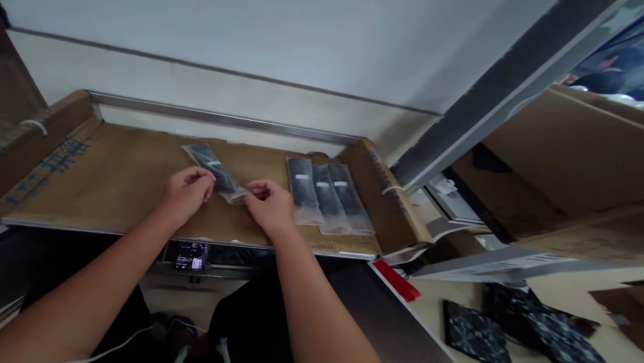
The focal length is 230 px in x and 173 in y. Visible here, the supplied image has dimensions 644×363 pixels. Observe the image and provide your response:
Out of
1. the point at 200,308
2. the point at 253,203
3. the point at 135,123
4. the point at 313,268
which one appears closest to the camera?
the point at 313,268

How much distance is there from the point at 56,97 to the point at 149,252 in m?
0.47

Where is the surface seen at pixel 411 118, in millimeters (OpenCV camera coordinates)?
(178, -182, 606)

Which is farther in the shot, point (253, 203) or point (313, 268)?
point (253, 203)

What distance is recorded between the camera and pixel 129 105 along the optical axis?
0.40 m

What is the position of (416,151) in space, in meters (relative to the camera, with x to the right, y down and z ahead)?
(0.162, -0.074, 0.520)

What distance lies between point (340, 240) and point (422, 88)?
1.360 feet

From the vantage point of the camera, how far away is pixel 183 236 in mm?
311

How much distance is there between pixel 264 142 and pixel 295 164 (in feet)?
0.39

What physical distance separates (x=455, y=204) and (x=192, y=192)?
1.826 feet

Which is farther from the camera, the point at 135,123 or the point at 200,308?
the point at 200,308

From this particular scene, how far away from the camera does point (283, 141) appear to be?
0.60 metres

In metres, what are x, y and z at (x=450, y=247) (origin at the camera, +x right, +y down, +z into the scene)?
(0.592, 0.433, 1.426)

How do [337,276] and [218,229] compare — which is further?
[337,276]

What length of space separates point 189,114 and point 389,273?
901mm

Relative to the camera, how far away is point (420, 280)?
56.91 inches

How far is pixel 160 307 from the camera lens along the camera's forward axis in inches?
25.98

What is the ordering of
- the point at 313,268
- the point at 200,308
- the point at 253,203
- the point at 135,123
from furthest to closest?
the point at 200,308 → the point at 135,123 → the point at 253,203 → the point at 313,268

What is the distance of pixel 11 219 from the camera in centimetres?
21.1

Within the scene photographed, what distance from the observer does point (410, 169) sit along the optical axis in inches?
20.80

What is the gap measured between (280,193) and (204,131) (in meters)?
0.31

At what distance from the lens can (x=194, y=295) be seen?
0.71m

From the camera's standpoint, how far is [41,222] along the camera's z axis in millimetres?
226
